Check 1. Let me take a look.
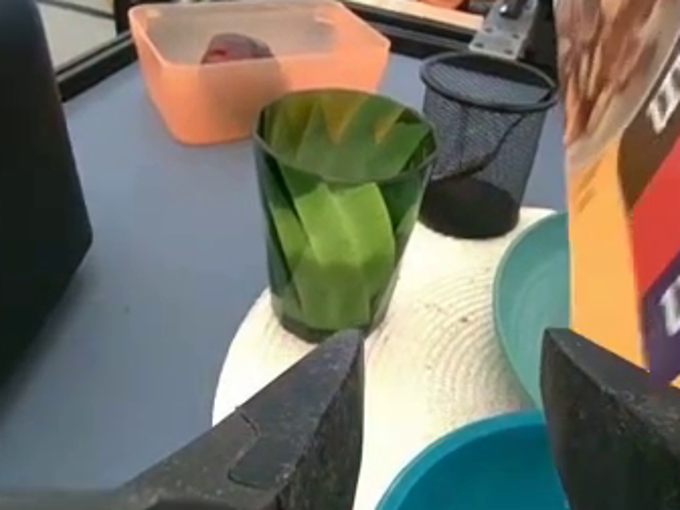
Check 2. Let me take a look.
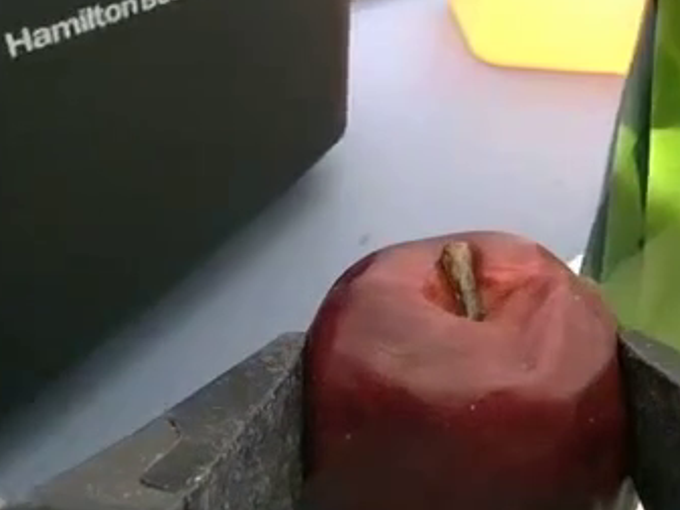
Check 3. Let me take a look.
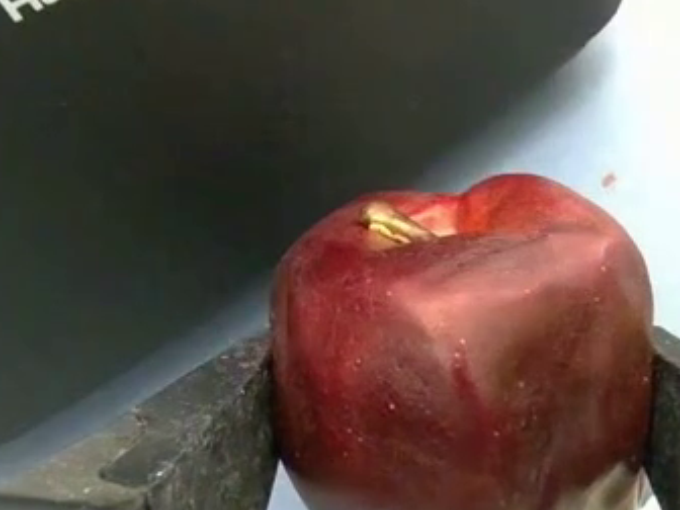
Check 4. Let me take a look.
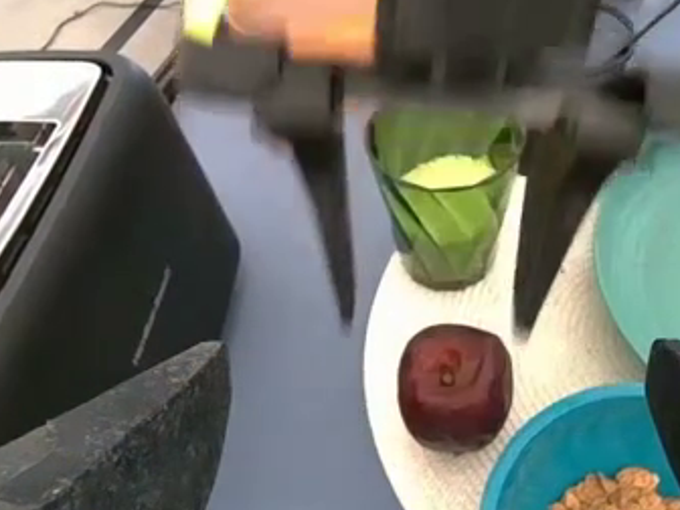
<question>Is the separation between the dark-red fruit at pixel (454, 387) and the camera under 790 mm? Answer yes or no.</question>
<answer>Yes</answer>
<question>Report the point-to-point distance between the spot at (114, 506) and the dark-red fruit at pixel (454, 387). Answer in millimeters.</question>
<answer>264 mm</answer>
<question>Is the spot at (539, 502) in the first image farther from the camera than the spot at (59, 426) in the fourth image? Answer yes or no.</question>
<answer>Yes</answer>
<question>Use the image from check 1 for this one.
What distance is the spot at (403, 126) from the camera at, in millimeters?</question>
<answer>340 mm</answer>
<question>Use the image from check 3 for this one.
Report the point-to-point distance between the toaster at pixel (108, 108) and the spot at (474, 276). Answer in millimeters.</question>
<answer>82 mm</answer>
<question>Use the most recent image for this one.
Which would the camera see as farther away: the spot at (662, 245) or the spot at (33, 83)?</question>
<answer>The spot at (662, 245)</answer>
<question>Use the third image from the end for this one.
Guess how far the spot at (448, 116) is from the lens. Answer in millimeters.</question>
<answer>353 mm</answer>
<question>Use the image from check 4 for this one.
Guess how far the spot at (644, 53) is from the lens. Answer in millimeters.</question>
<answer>543 mm</answer>
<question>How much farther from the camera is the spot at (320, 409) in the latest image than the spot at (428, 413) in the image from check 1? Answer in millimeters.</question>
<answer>83 mm</answer>
